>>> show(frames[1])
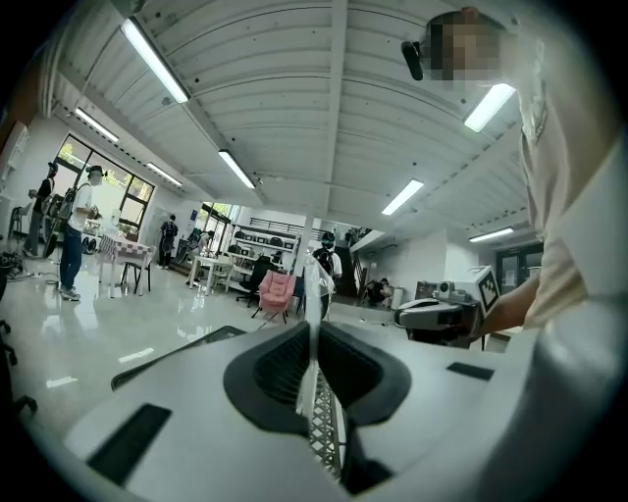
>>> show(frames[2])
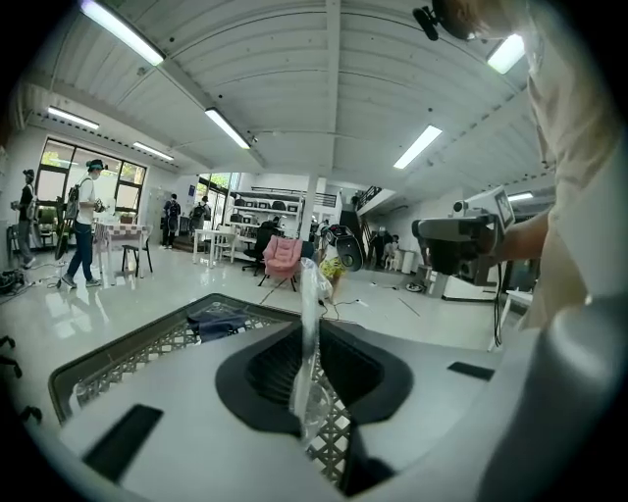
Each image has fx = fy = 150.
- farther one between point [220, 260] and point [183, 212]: point [183, 212]
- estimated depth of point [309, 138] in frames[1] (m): 1.86
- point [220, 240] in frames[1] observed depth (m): 4.46
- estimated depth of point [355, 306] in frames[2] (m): 2.13
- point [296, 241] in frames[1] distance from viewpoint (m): 3.89
